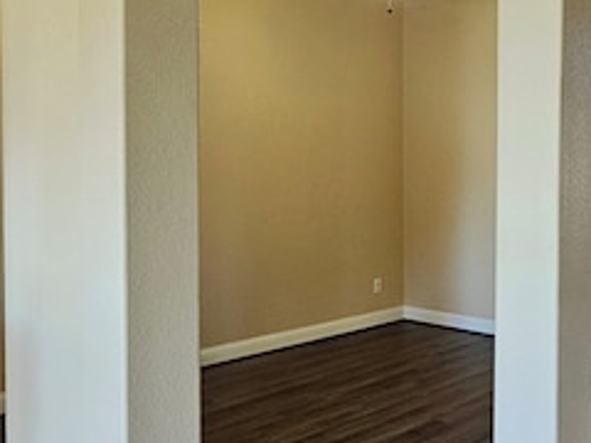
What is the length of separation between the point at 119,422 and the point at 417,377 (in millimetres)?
2798

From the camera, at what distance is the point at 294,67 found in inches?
243

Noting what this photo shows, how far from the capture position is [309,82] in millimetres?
6273

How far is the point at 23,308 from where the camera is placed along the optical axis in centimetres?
360

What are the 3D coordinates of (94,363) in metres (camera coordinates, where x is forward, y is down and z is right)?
(3.00, 0.51, -0.70)

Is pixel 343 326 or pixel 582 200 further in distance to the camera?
pixel 343 326

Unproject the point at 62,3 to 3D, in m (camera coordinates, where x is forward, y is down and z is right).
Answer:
(3.16, -0.84, -0.87)

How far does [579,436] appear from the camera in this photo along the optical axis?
289 centimetres

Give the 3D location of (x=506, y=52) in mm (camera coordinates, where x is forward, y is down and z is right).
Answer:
(2847, -642, 801)

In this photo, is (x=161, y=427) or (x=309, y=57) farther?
(x=309, y=57)

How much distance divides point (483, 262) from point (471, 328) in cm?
59

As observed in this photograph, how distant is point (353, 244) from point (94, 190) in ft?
13.0

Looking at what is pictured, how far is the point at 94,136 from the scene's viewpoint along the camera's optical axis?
2.92 meters

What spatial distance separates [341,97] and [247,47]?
3.33ft

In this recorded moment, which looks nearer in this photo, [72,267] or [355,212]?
[72,267]

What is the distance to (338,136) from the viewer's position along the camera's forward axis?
6514 millimetres

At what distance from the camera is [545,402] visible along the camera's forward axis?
9.15ft

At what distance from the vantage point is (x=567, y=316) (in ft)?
9.10

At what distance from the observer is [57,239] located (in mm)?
3306

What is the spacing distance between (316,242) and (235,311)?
93cm

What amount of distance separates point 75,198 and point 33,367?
862mm
